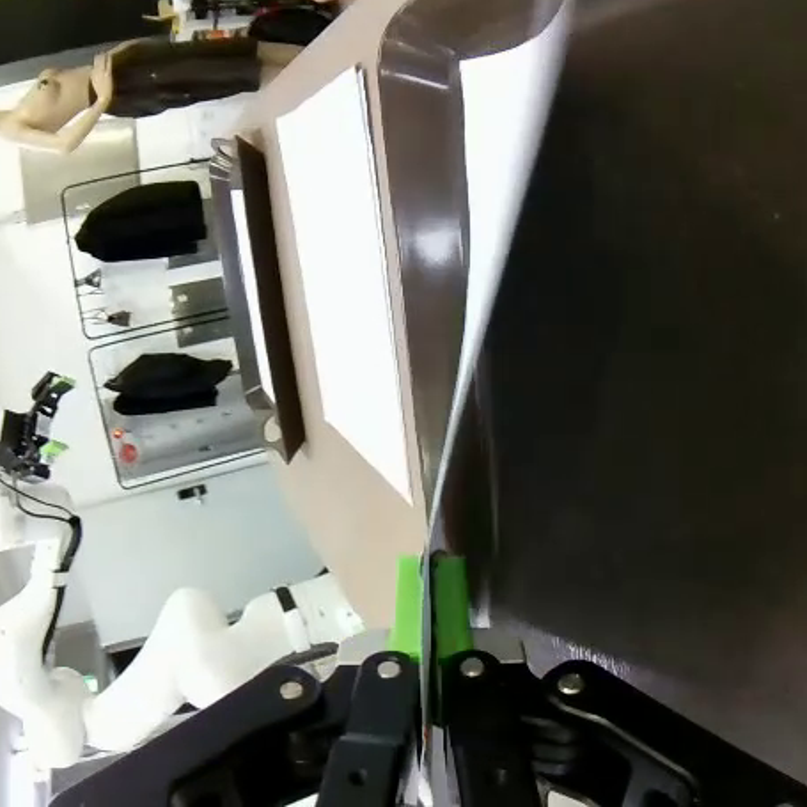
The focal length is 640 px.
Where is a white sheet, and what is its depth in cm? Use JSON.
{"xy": [323, 137], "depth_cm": 44.0}
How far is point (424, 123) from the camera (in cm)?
26.3
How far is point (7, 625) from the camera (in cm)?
84.3
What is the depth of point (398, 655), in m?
0.107
